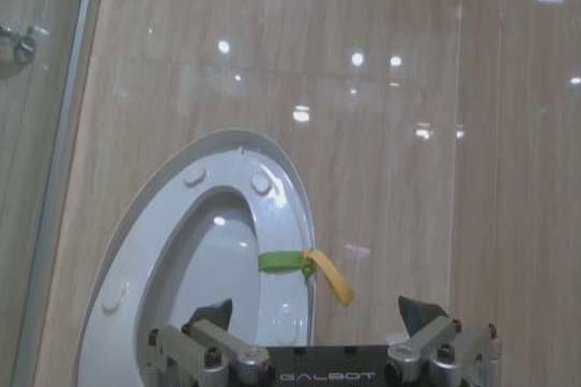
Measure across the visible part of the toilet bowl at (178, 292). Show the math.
True size ≈ 35.8 cm
Edge pixels: (93, 290), (313, 296)
Apparent size = √((313 − 93)² + (296 − 290)²) = 220 px
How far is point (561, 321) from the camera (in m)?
0.429
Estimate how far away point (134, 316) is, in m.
0.549
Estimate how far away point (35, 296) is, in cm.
94.6
